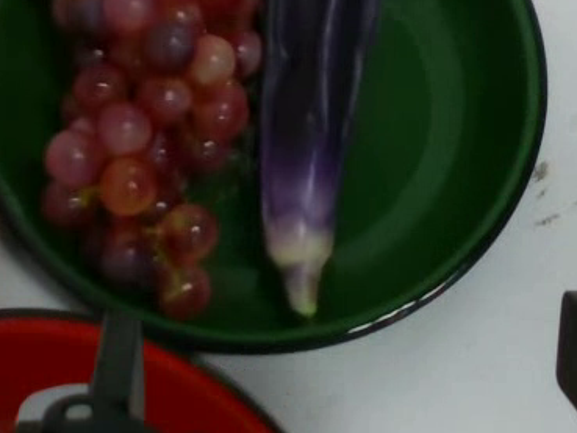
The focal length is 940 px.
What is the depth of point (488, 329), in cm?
36.0
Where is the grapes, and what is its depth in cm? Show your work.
Position in the image: (139, 80)
Opposite edges: (69, 89), (246, 91)
Span in pixels = sqrt((246 - 69)^2 + (91 - 89)^2) = 177 px
Real span: about 6.6 cm
Distance from the camera = focal length * real span / span in pixels = 940 * 6.6 / 177 = 35.1 cm
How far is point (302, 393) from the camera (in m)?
0.353
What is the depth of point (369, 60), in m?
0.394
